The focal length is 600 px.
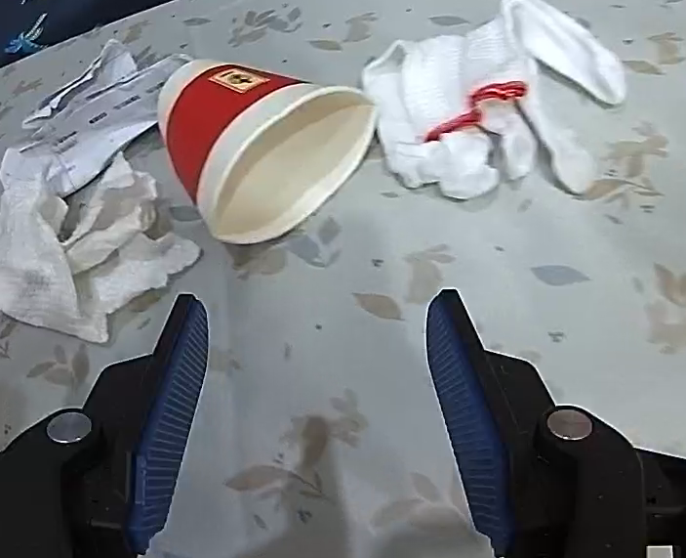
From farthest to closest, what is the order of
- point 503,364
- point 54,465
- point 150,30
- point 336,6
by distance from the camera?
point 150,30 → point 336,6 → point 503,364 → point 54,465

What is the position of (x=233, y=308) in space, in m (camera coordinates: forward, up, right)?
(0.236, -0.012, -0.043)

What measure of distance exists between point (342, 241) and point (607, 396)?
117 mm

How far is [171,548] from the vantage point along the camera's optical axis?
0.19m

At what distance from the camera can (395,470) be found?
190mm

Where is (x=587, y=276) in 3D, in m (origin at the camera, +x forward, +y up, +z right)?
(0.205, -0.002, 0.087)

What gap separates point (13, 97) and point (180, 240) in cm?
22.4

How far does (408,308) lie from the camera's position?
0.22m

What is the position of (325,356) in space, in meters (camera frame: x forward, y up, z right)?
(0.216, -0.028, -0.006)

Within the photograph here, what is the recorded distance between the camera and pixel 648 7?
0.26 m

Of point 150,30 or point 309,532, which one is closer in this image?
point 309,532

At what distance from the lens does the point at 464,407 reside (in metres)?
0.10

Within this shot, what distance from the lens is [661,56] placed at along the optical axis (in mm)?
245

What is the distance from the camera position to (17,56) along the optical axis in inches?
18.38

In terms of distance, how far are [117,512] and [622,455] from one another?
2.65 inches

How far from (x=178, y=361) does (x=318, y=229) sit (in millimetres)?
148

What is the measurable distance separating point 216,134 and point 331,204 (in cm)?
5.6

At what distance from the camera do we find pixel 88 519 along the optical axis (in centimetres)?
7.0

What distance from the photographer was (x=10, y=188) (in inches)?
10.69

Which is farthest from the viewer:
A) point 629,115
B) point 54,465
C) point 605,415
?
point 629,115

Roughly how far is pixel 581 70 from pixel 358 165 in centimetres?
10.8

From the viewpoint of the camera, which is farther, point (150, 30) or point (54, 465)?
point (150, 30)

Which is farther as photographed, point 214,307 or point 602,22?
point 602,22
